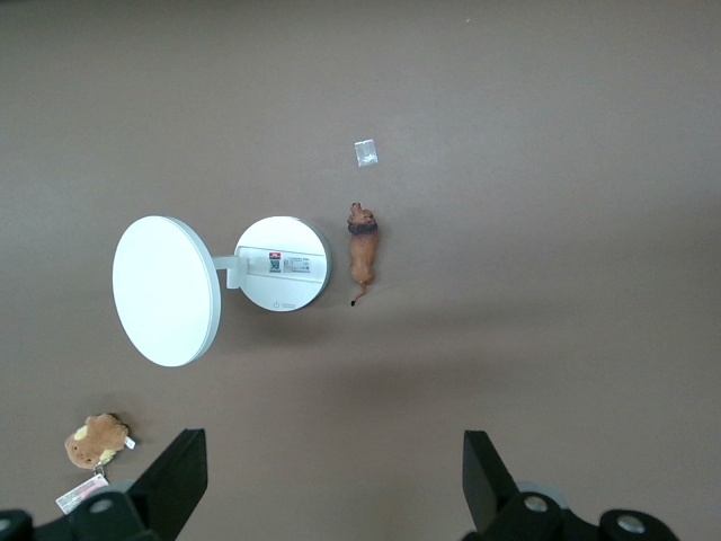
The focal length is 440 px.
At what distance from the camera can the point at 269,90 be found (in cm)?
54.3

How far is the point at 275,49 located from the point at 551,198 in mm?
385

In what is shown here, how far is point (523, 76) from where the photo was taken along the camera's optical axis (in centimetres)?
51.3

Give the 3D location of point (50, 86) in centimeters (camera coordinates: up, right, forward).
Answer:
(24.9, -41.3, 57.0)

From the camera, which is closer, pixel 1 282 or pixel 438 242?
pixel 438 242

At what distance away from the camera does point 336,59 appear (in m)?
0.531

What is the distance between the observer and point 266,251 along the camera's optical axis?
21.30 inches

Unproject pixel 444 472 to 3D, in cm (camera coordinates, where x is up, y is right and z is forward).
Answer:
(-26.4, 10.7, 58.1)

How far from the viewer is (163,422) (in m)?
0.612

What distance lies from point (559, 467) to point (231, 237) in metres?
0.522

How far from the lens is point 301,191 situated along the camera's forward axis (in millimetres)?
555

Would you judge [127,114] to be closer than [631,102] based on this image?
No

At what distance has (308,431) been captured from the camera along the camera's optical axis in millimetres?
593

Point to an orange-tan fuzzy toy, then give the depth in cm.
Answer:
(97, 440), 59.6 cm

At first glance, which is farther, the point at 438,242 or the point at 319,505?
the point at 319,505

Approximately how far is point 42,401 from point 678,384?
2.833 ft

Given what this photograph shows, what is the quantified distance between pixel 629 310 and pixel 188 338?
1.648 feet

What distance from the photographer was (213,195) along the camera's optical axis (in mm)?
566
